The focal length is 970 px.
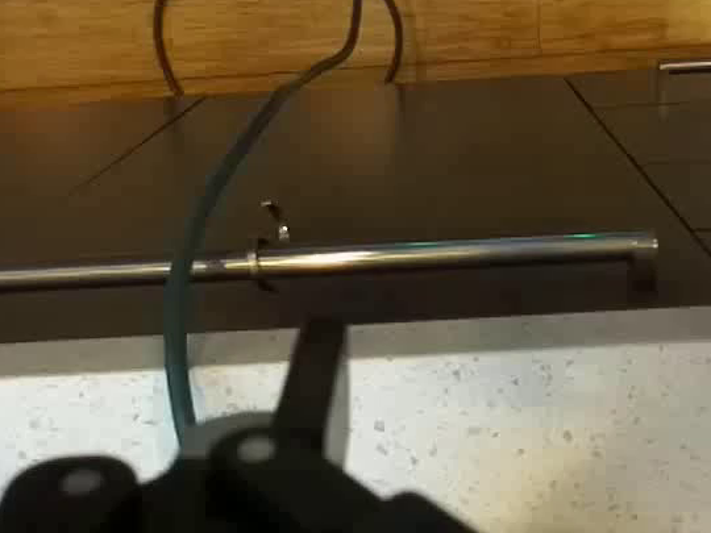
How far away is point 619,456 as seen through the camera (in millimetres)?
378

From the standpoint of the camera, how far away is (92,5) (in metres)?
1.253

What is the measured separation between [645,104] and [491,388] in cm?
64.4

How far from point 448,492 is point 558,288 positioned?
4.17 inches

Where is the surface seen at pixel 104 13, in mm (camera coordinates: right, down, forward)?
(-318, -323, 1255)

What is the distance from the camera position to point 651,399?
1.209 feet

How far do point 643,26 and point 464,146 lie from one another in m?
0.559

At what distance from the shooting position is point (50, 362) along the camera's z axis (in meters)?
0.389

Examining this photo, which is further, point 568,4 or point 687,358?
point 568,4

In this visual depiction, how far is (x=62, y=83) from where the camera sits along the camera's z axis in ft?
4.226

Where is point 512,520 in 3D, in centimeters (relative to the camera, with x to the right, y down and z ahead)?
(6.4, 10.3, 39.1)

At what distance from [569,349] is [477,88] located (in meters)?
0.796

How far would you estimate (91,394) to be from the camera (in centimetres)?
38.3

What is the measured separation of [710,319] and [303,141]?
0.553 metres

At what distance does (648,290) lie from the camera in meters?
0.429

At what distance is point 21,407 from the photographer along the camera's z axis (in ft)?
1.272

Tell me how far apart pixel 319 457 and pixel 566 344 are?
261 millimetres

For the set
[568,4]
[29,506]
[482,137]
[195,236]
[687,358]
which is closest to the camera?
[29,506]

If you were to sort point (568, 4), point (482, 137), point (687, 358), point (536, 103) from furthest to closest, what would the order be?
1. point (568, 4)
2. point (536, 103)
3. point (482, 137)
4. point (687, 358)

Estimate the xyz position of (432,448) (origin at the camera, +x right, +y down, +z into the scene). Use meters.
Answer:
(0.031, 0.072, 0.382)

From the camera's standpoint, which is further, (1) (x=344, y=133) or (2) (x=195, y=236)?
(1) (x=344, y=133)

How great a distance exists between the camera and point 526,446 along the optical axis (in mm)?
379

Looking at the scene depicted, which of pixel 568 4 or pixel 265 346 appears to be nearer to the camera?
pixel 265 346
